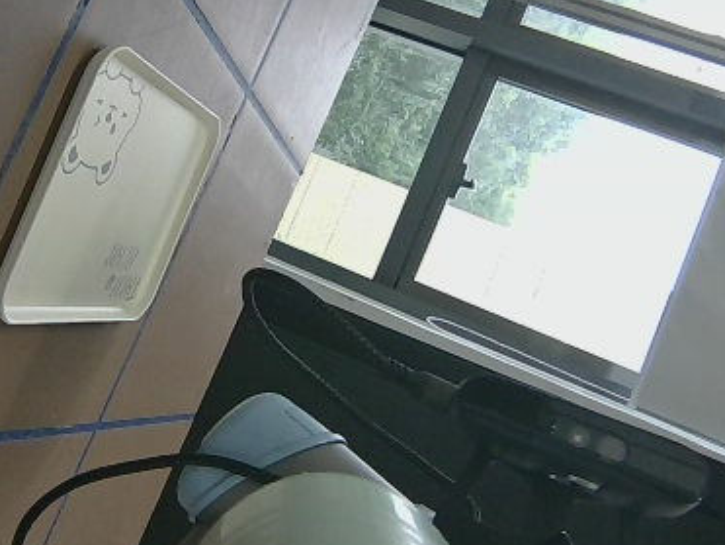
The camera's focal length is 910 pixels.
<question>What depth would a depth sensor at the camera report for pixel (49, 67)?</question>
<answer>Approx. 57.5 centimetres</answer>
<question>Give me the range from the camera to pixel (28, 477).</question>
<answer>Approx. 81.4 centimetres</answer>
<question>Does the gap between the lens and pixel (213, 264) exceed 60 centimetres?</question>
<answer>Yes</answer>
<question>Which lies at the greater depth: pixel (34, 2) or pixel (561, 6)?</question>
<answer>Pixel (561, 6)</answer>
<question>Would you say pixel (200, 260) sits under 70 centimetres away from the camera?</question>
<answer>No</answer>
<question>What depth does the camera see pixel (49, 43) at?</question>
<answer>Approx. 56.4 centimetres</answer>
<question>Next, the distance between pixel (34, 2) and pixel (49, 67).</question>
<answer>Approx. 5.6 centimetres</answer>
